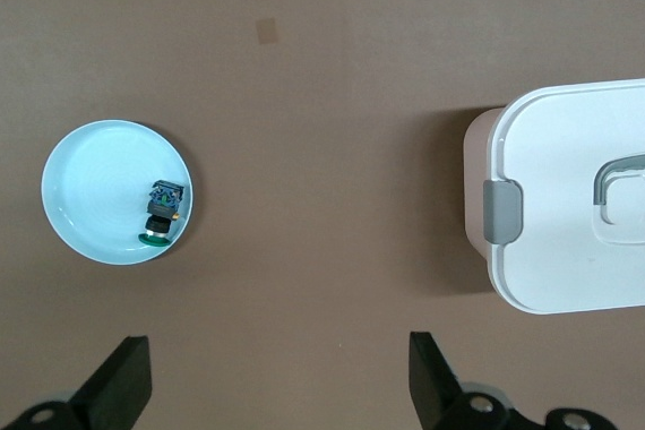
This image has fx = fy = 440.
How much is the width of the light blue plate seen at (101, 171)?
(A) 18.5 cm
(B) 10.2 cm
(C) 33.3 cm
A
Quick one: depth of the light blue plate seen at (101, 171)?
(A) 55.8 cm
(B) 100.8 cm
A
